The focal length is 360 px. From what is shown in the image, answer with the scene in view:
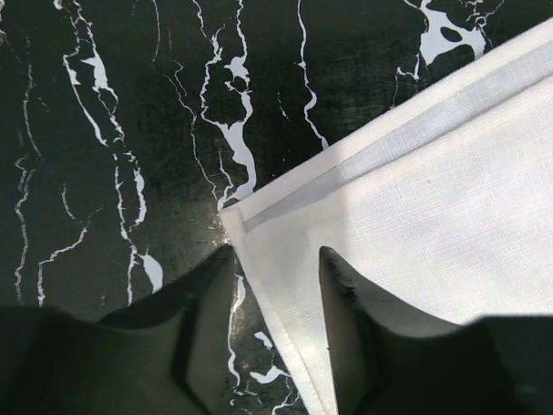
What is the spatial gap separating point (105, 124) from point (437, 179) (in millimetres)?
157

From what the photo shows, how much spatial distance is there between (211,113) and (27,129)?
9.1 centimetres

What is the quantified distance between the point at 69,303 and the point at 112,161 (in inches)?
3.12

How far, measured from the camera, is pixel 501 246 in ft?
0.527

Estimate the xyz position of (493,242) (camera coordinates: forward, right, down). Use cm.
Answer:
(16.1, 10.0, 1.6)

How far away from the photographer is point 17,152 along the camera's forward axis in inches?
6.90

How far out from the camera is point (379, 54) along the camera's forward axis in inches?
6.06

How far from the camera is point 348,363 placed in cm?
9.5

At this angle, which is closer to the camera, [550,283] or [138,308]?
[138,308]

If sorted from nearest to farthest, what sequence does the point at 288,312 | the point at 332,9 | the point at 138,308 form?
the point at 138,308, the point at 332,9, the point at 288,312

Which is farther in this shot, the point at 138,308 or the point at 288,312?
the point at 288,312

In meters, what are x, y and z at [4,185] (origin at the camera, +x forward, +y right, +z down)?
(0.179, -0.136, -0.011)

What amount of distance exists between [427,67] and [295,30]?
6.0 centimetres

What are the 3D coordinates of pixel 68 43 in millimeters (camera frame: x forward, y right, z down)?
(164, -96, -76)

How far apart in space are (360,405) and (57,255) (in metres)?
0.168

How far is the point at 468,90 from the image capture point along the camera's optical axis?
151 millimetres

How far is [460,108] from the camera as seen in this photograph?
0.153 meters

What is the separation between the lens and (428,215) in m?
0.161

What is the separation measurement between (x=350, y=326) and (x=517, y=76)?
0.439ft

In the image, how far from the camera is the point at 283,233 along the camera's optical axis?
16.8cm

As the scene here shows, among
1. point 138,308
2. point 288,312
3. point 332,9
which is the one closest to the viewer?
point 138,308

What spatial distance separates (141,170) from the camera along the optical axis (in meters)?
0.172

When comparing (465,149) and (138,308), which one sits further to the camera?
(465,149)
